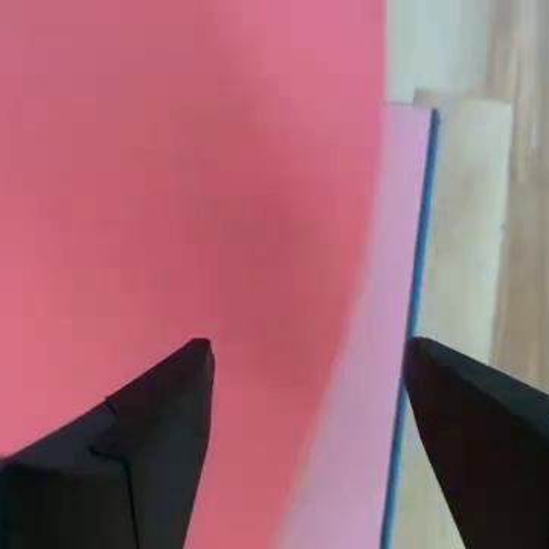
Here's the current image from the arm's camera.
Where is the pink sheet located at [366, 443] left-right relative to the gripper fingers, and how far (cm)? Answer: 2.5cm right
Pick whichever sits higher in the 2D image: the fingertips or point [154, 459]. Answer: the fingertips
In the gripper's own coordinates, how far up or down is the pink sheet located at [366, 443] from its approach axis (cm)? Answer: 6.2cm down
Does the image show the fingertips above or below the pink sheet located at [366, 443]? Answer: above
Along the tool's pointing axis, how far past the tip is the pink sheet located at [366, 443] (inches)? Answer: 2.1in
